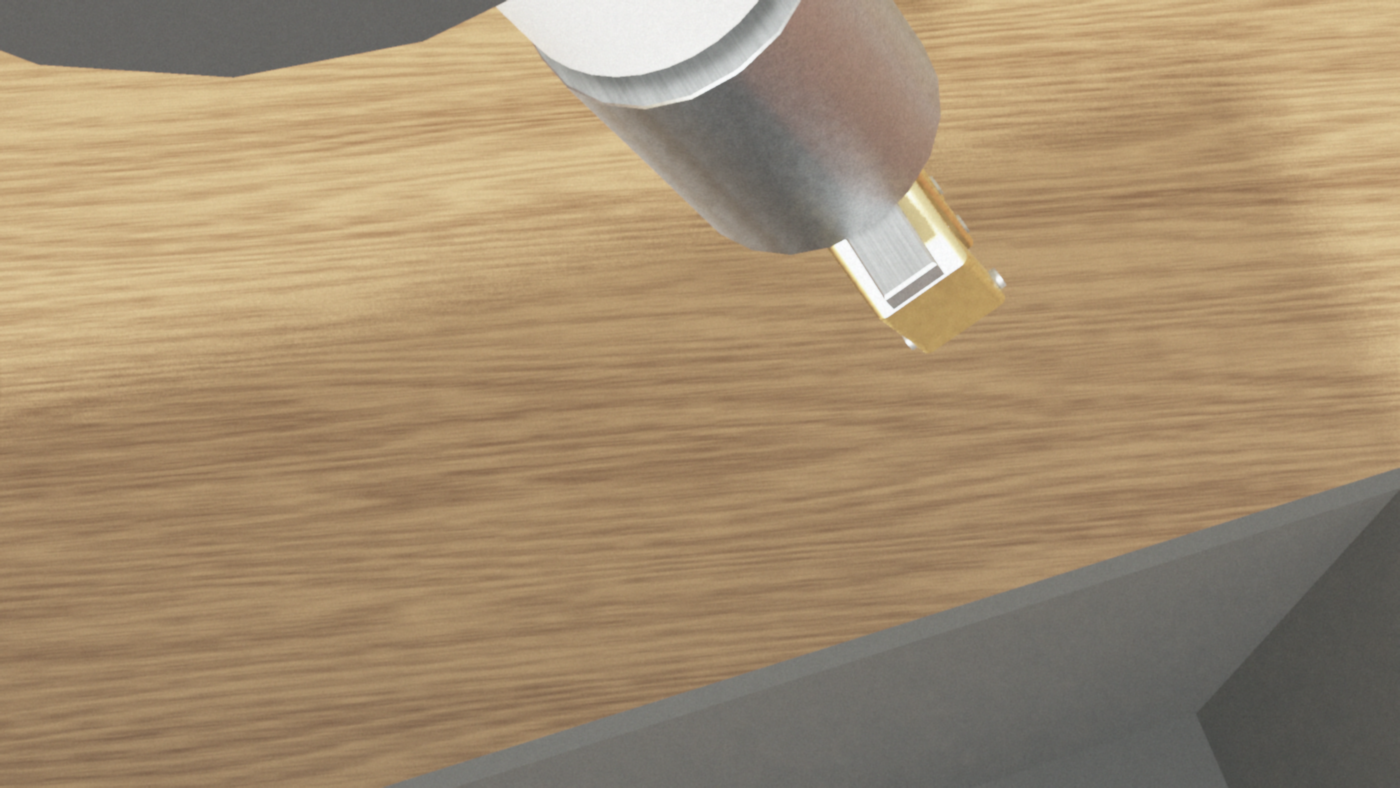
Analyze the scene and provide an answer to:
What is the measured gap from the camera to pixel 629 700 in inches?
23.26

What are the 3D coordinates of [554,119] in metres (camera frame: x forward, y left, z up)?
(0.665, 0.045, 0.084)

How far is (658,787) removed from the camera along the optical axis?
1.515 feet

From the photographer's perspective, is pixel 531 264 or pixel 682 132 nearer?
pixel 682 132

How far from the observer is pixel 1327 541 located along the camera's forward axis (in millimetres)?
462

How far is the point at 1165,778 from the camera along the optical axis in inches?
23.03

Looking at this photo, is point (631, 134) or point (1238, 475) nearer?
point (631, 134)

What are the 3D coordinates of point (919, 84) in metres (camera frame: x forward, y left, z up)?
(0.379, -0.038, 0.054)

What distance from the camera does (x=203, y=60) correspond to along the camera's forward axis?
0.842 feet

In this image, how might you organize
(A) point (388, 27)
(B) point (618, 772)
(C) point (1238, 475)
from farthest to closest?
(C) point (1238, 475) → (B) point (618, 772) → (A) point (388, 27)

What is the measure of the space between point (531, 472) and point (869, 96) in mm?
276

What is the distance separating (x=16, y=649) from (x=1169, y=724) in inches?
12.37

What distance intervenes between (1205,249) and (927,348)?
0.24m

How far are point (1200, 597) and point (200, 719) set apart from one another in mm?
272

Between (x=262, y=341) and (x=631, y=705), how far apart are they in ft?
0.50

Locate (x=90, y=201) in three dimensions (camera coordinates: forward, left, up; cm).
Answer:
(64.7, 18.2, 5.7)

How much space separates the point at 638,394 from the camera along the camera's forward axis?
628 millimetres

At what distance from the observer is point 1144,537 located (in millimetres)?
617

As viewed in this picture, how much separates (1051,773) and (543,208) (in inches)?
8.77

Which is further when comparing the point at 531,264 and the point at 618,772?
the point at 531,264

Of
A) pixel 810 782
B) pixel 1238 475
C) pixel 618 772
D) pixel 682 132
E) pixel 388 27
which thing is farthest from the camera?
pixel 1238 475

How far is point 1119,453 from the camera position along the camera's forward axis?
62.7 centimetres

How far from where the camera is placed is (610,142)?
66.2 centimetres
